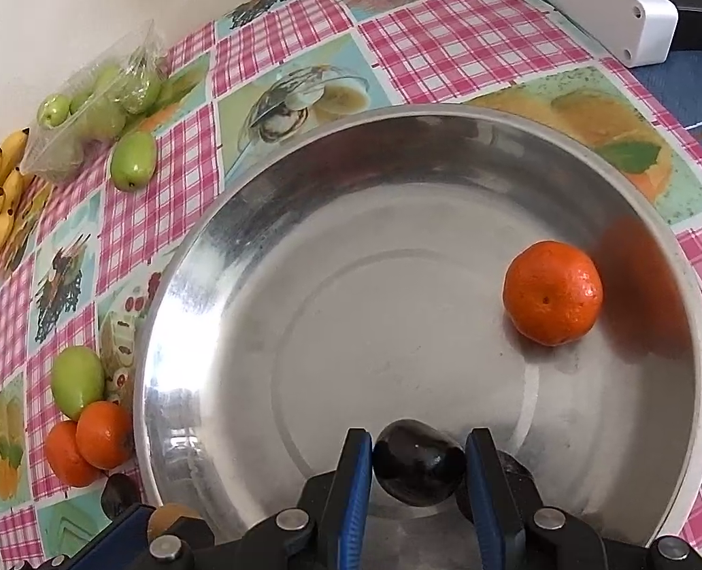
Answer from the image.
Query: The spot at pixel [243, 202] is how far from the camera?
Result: 0.198 metres
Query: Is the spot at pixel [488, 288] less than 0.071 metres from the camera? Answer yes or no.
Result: no
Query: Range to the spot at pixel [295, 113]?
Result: 0.257 metres
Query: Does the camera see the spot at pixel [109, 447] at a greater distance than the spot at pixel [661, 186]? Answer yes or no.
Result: yes
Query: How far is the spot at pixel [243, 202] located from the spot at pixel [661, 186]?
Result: 0.201 metres
